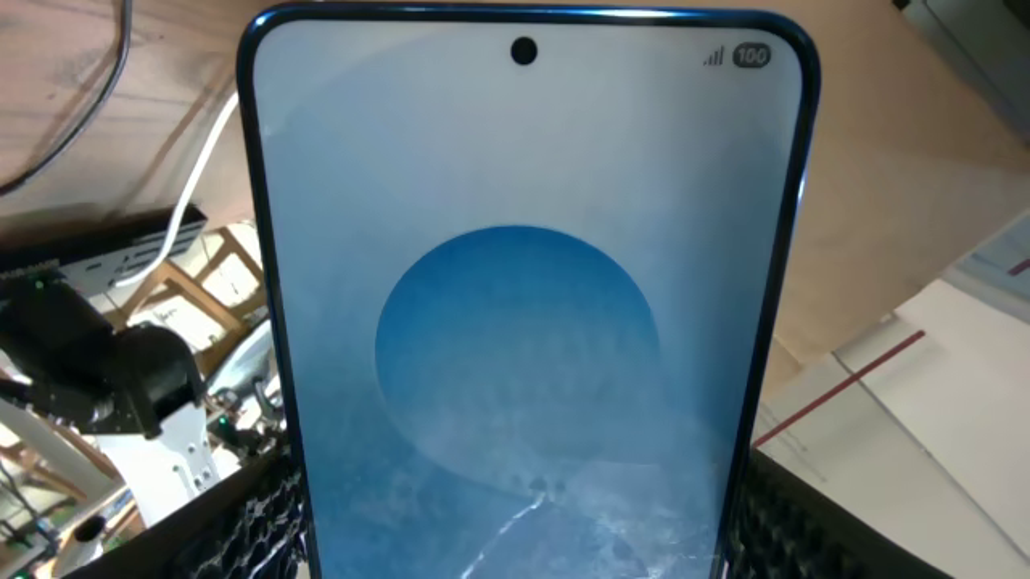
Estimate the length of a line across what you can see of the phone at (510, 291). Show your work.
Actual span ≈ 7.6 cm
Endpoints: (267, 291), (779, 291)
Apparent span = 779 - 267 = 512 px
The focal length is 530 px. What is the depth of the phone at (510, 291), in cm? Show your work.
Distance from the camera = focal length × actual span / apparent span = 530 × 7.6 / 512 = 7.9 cm
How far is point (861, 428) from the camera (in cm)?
251.9
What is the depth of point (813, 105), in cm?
6.8
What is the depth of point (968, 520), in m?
1.963
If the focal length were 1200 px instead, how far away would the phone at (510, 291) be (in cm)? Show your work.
Distance from the camera = focal length × actual span / apparent span = 1200 × 7.6 / 512 = 17.8 cm
